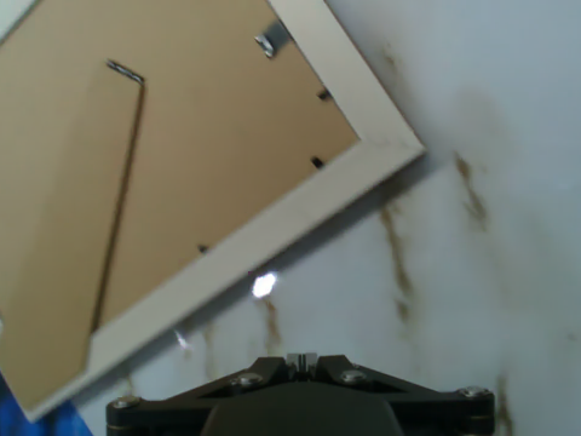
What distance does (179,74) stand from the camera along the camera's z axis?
0.347 m

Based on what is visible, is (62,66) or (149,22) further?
(62,66)

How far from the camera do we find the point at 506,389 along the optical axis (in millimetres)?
301

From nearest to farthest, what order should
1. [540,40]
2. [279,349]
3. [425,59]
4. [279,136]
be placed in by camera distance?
1. [540,40]
2. [425,59]
3. [279,136]
4. [279,349]

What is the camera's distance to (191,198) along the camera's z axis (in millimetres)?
350

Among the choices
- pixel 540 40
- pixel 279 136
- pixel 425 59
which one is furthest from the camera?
pixel 279 136

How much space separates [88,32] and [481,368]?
32.5 centimetres

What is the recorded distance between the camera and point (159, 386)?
388 mm

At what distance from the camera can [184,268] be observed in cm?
35.6

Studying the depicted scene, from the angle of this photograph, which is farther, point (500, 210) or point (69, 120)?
point (69, 120)

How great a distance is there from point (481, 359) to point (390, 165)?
0.120m

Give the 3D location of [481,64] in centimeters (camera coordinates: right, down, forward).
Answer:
(10.1, -8.1, 28.8)

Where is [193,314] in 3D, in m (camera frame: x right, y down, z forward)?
(-0.065, 0.065, 0.371)

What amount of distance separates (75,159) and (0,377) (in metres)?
0.191

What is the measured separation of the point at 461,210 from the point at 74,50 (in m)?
0.275

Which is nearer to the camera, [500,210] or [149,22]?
[500,210]

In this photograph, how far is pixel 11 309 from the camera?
0.415 m

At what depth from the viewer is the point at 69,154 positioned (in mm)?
383

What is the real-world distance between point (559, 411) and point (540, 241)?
0.303 ft

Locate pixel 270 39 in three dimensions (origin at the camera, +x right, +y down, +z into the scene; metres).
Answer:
(-0.012, -0.105, 0.322)

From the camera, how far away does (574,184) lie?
27.7 centimetres

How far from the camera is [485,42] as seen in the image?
285mm

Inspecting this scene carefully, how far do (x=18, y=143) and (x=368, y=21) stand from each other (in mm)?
263
